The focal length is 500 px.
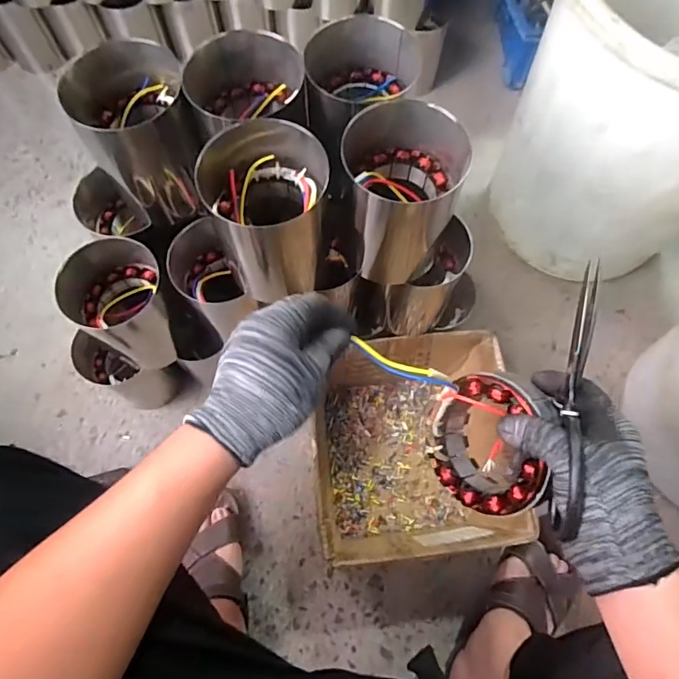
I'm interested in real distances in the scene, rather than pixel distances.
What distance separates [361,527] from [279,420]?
1.607 feet

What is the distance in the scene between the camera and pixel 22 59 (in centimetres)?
111.2

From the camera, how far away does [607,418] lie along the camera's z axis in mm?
372

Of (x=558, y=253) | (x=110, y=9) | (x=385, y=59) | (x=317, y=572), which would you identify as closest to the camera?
(x=385, y=59)

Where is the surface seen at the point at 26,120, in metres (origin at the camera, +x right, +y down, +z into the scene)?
(-0.703, -0.492, 1.131)

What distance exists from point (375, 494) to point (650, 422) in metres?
0.43

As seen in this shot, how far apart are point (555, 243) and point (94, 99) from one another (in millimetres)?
708

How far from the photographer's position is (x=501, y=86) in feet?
3.67

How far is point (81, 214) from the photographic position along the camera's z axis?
2.161ft

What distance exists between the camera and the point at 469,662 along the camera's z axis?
2.177ft

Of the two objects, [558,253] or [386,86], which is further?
[558,253]

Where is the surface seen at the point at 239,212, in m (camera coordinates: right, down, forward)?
(-0.106, -0.135, 0.534)

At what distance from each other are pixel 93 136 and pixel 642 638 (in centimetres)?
63.7

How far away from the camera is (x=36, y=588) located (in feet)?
0.99

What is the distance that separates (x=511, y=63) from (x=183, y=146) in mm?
887

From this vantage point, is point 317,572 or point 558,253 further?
point 558,253

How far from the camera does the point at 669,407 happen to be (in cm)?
72.0

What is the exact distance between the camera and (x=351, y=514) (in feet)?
2.60

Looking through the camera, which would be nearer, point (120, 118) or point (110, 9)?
point (120, 118)

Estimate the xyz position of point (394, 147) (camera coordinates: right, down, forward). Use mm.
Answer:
(60, -209, 548)

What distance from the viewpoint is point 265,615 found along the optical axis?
29.54 inches

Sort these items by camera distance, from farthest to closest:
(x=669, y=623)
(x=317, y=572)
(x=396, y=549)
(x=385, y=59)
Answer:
(x=317, y=572) > (x=396, y=549) > (x=385, y=59) > (x=669, y=623)

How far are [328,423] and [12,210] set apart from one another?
763 mm
